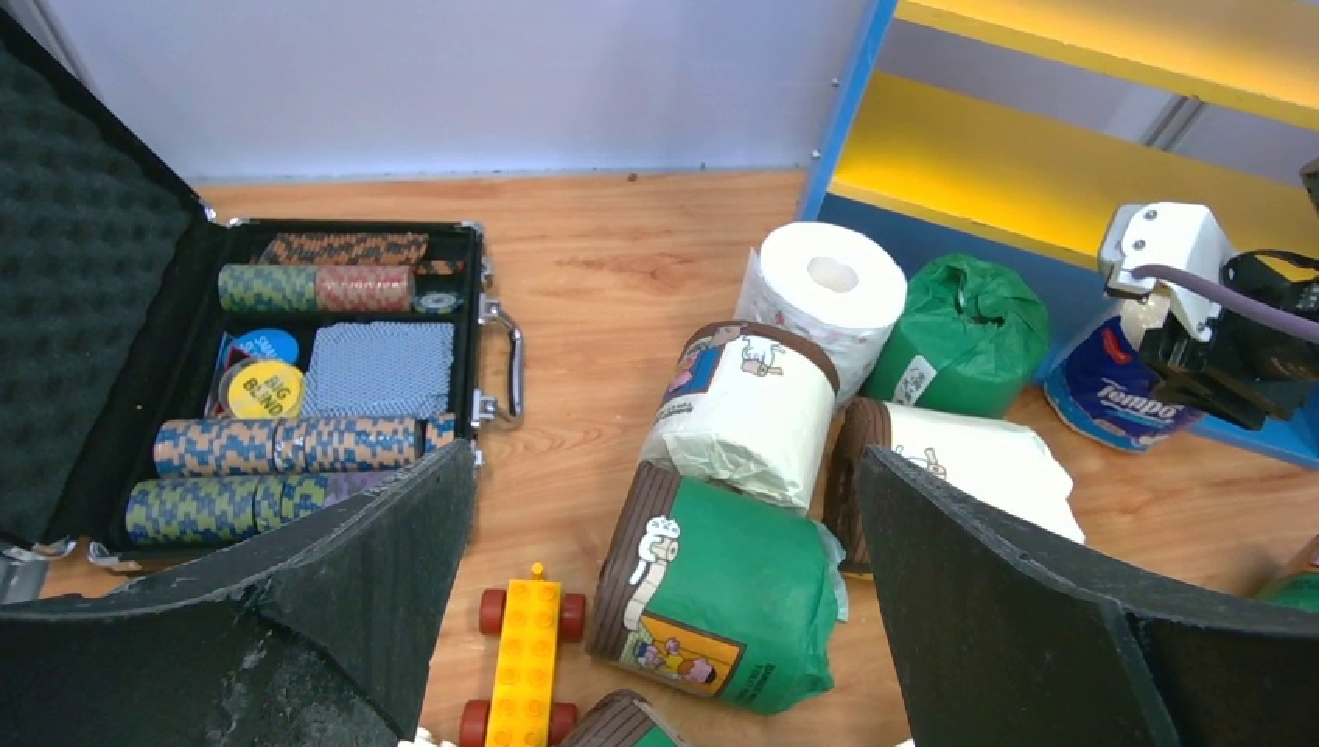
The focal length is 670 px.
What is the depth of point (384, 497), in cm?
10.4
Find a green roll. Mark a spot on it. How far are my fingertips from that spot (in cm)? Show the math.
Where the fingertips would meet: at (664, 459), depth: about 14.9 cm
Green roll: at (968, 343), depth: about 45.1 cm
Forward = object depth - fingertip depth = 45.1 - 14.9 = 30.2 cm
Right of the fingertips: about 20.2 cm
Down from the fingertips: about -4.2 cm
Total distance = sqrt(forward^2 + right^2 + down^2) = sqrt(30.2^2 + 20.2^2 + (-4.2)^2) = 36.6 cm
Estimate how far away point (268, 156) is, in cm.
64.3
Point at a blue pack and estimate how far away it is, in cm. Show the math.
Pixel: (1102, 382)
Edges: (1073, 346), (1154, 442)
Apparent size = sqrt((1154 - 1073)^2 + (442 - 346)^2) = 126 px
Actual size: about 9.8 cm
Depth = focal length * actual size / apparent size = 670 * 9.8 / 126 = 52.1 cm
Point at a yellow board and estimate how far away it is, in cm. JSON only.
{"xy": [1215, 50], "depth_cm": 42.2}
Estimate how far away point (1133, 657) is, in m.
0.065
